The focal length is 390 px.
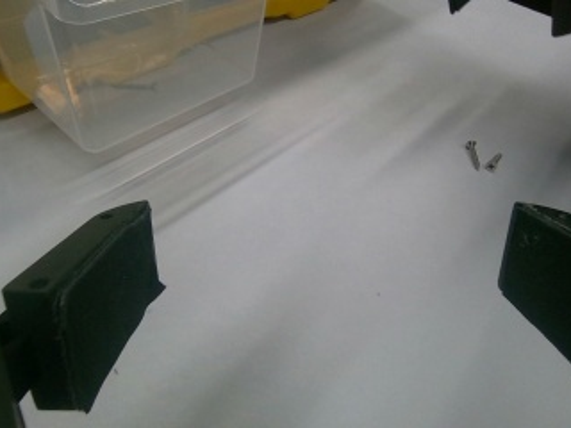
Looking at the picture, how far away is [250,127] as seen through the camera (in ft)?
0.822

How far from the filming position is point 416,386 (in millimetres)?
160

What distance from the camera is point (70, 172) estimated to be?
0.668 feet

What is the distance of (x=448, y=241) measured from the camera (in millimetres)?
214

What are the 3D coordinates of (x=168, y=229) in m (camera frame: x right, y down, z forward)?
(-0.058, 0.007, 0.191)

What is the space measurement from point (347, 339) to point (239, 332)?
0.047 meters

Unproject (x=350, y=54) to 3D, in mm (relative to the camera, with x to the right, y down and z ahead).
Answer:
(57, -139, 335)

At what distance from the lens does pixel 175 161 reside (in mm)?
220

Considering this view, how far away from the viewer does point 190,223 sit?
0.195 metres

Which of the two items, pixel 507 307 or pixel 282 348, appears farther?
pixel 507 307

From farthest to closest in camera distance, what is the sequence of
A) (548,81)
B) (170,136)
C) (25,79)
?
(548,81) > (170,136) > (25,79)

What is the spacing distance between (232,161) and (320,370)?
0.126 metres

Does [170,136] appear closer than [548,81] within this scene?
Yes

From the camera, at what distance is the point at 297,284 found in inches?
7.17

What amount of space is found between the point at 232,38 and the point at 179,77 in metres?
0.038

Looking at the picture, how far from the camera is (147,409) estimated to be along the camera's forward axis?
13.9cm

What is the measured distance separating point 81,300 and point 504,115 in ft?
1.110
